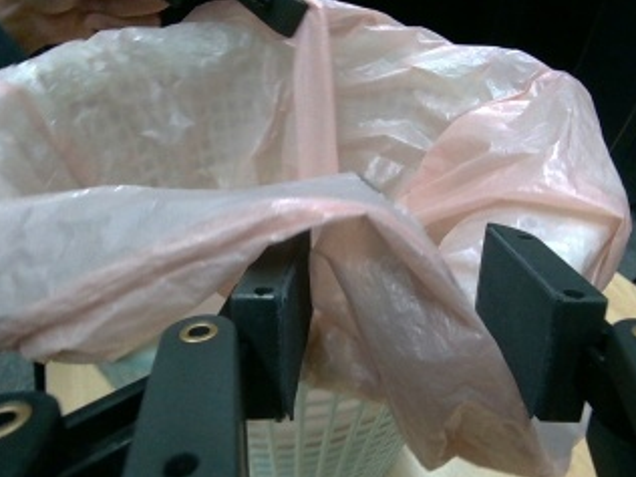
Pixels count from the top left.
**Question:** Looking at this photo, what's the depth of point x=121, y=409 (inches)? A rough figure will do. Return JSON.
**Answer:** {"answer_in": 3}

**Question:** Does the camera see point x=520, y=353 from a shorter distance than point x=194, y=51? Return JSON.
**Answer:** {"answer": true}

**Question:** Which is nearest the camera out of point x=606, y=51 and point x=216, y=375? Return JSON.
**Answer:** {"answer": "point x=216, y=375"}

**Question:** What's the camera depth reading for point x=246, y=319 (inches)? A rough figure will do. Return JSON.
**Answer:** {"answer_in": 3}

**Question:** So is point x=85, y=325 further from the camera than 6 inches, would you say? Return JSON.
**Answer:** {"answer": false}

